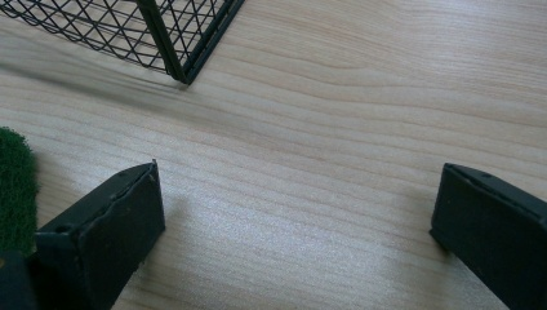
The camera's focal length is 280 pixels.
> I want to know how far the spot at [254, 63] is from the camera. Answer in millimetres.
The camera is 128 millimetres from the spot at [254, 63].
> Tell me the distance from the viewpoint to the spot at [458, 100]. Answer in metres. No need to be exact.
0.12 metres or so.
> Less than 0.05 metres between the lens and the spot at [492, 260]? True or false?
false
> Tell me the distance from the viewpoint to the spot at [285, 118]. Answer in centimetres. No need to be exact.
The camera is 11 centimetres from the spot at [285, 118].
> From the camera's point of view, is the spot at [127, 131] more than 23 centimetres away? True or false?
false
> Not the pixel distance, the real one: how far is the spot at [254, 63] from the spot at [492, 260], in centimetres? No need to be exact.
My estimate is 11 centimetres.
